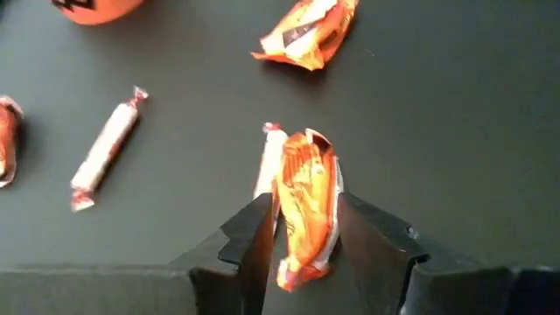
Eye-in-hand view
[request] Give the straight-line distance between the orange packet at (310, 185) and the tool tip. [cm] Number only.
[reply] 2.4
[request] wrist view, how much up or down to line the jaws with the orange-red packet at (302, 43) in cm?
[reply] 6.4 up
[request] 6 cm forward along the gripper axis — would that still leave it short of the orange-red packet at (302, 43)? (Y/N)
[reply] Y
